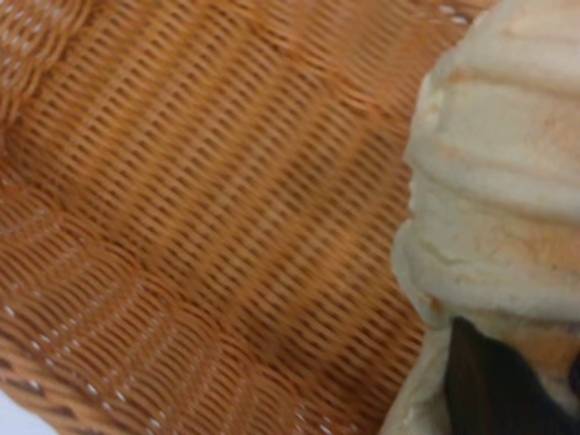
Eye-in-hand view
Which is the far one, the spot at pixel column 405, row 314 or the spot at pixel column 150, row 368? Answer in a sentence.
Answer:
The spot at pixel column 405, row 314 lies farther out.
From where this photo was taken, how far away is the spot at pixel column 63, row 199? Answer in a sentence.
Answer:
The depth is 26.3 cm.
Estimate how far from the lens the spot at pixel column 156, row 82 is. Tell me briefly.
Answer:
26.4 cm, roughly.
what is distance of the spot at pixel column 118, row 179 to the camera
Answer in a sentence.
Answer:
The camera is 26.4 cm from the spot at pixel column 118, row 179.
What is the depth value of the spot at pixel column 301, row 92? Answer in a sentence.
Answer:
The spot at pixel column 301, row 92 sits about 26.2 cm away.
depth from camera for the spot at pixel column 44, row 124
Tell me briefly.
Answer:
Around 26.5 cm.
